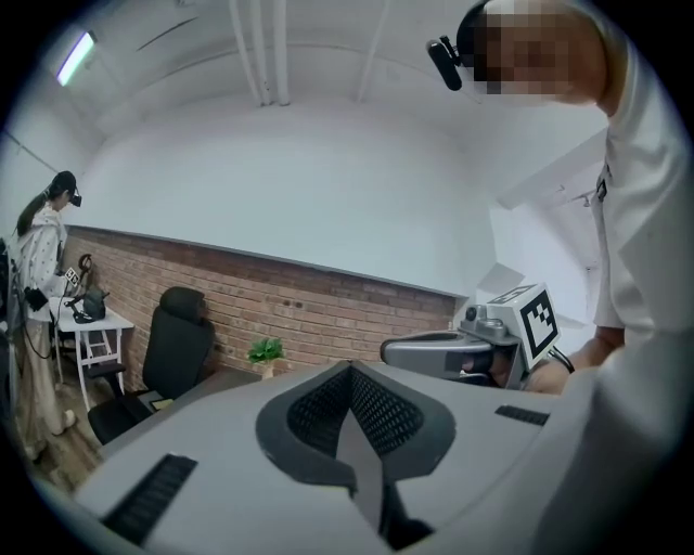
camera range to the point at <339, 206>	0.90 m
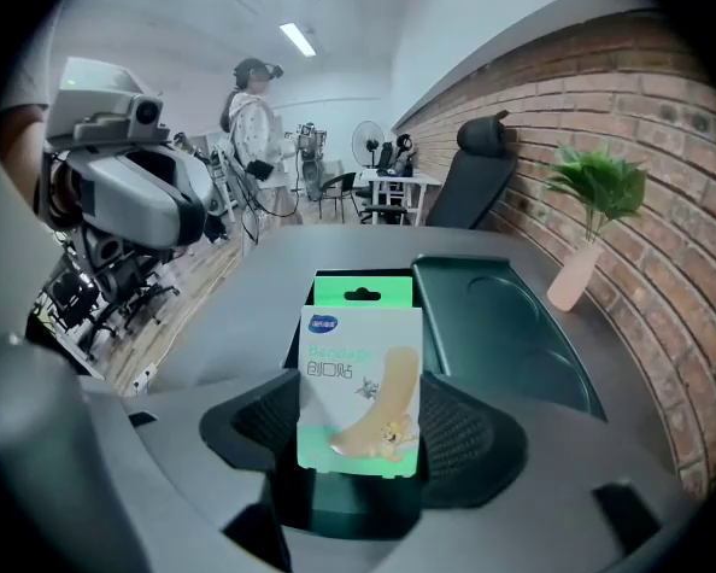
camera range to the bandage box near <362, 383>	0.08 m
